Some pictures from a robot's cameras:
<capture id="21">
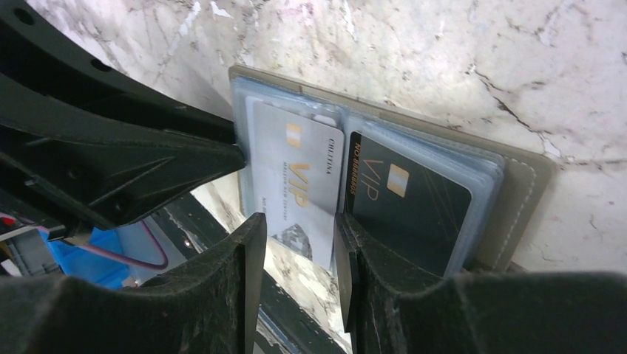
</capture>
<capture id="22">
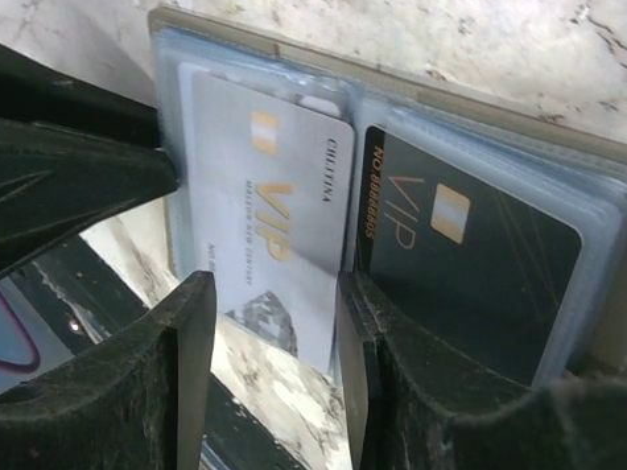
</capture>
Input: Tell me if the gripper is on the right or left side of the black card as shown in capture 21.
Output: Left.
